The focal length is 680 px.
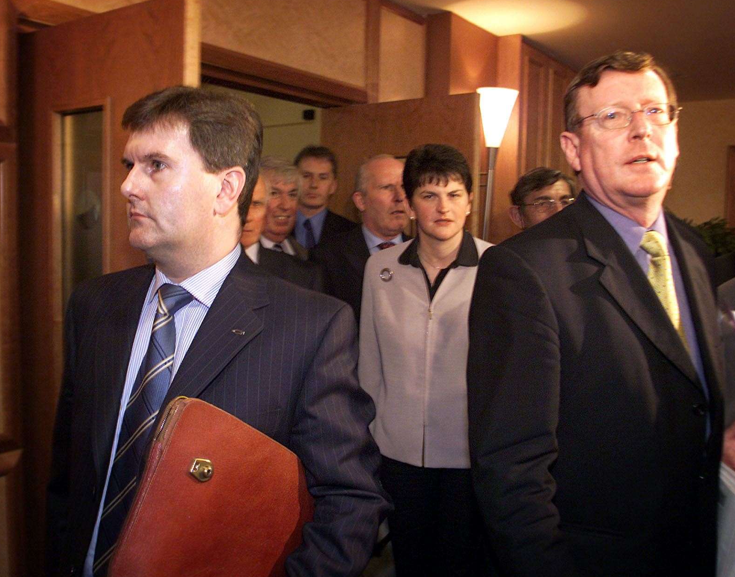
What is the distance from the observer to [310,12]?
3.93 m

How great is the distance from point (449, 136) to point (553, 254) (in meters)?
2.94

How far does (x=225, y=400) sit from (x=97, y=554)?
1.25 feet

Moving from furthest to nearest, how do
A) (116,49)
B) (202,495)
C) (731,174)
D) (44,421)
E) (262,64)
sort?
(731,174), (262,64), (44,421), (116,49), (202,495)

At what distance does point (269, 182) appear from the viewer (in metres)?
3.18

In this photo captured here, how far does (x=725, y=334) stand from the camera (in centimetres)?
131

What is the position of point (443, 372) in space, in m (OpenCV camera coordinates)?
(0.27, 0.30, 2.38)

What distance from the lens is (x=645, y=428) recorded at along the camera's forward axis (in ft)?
3.91

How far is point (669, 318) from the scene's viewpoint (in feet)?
3.98

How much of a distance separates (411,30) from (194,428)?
446 cm

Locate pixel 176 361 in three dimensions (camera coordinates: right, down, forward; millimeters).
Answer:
(-361, 138, 1282)

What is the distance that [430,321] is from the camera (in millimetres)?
2413

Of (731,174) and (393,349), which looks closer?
(393,349)

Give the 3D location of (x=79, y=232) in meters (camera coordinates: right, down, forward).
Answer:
(-1.02, -0.20, 2.41)

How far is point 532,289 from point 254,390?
532 millimetres

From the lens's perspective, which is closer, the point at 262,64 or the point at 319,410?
the point at 319,410

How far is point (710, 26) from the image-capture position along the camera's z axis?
534 centimetres

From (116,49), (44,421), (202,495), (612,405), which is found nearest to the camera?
(202,495)

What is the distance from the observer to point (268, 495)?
1.09 m

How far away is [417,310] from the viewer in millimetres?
2457

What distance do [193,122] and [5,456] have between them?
5.57 ft

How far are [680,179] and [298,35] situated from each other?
6510 millimetres

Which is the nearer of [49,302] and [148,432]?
[148,432]
